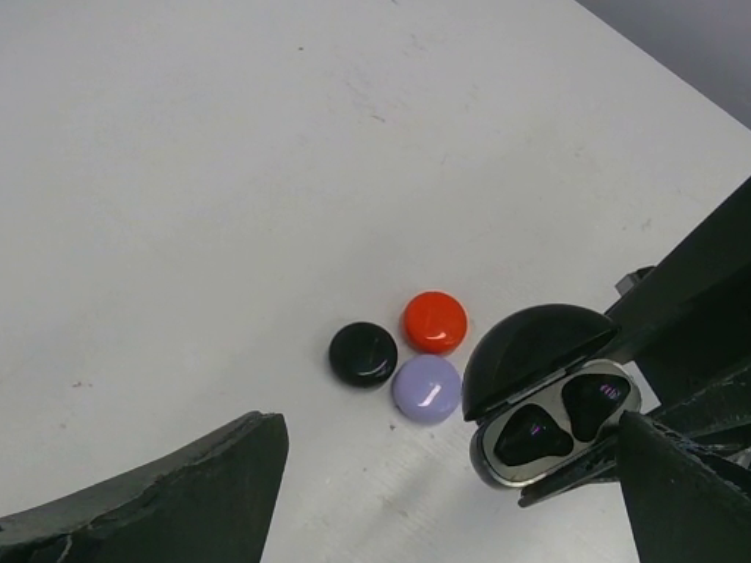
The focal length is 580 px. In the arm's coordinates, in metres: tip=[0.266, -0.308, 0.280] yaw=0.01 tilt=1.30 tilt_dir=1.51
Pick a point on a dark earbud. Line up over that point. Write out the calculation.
Dark earbud: pixel (531, 437)
Where the gripper would land: (361, 535)
Offset right in the picture ≈ 0.020 m
Offset up in the picture ≈ -0.004 m
Picture right, in the arm's axes = (cos(yaw), sin(yaw)) = (cos(0.01), sin(0.01)) = (1.000, 0.010)
Picture up, in the arm's axes = (-sin(yaw), cos(yaw)) = (-0.010, 1.000)
Move = offset right × picture right + offset up × picture up = 0.020 × (1.000, 0.010) + (-0.004) × (-0.010, 1.000) = (0.020, -0.004) m
New position = tip + move = (0.266, -0.308) + (0.020, -0.004) = (0.286, -0.312) m
Length of the move = √(0.020² + (-0.004)²) = 0.02040 m
Lined up already (within 0.02 m)? 0.02040 ≥ 0.02, so no
